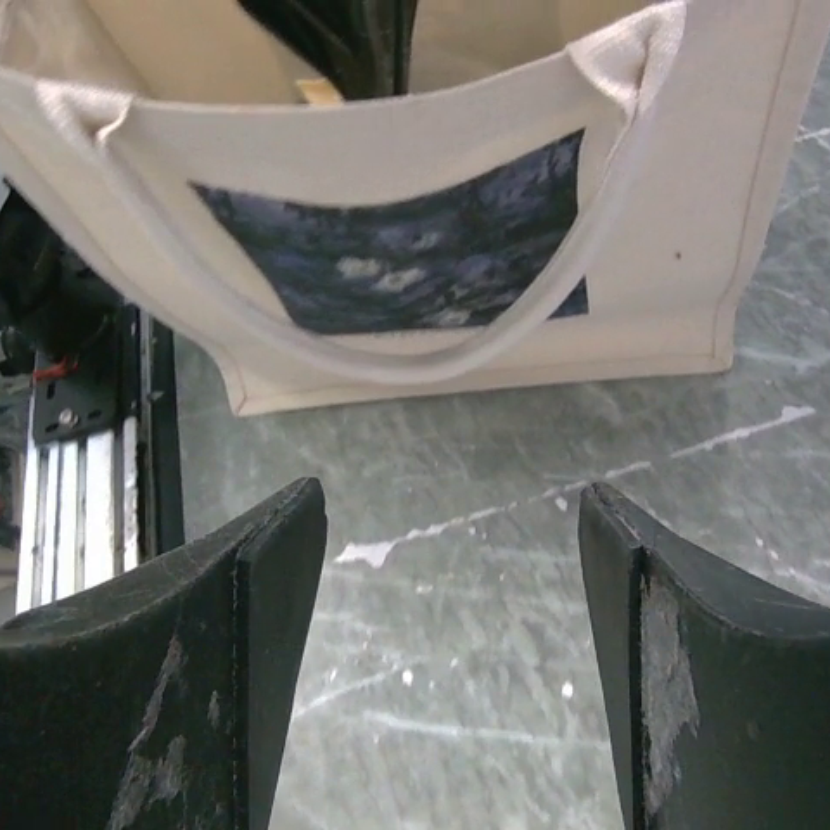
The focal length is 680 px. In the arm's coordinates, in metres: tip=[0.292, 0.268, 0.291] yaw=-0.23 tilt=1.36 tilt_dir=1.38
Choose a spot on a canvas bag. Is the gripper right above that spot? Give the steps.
Canvas bag: at (547, 217)
Where the gripper would land: (548, 656)
Error right in the picture ≈ 0.018 m
Error up in the picture ≈ 0.162 m
Picture right, in the arm's axes = (cos(yaw), sin(yaw)) = (cos(-0.23), sin(-0.23)) = (0.974, -0.228)
Picture up, in the arm's axes = (-sin(yaw), cos(yaw)) = (0.228, 0.974)
Move = error right × picture right + error up × picture up = 0.018 × (0.974, -0.228) + 0.162 × (0.228, 0.974) = (0.054, 0.154) m
Goal = tip + move = (0.292, 0.268) + (0.054, 0.154) = (0.346, 0.422) m
Length of the move = √(0.054² + 0.154²) = 0.163 m
Lined up (within 0.02 m)? 0.163 ≥ 0.02, so no
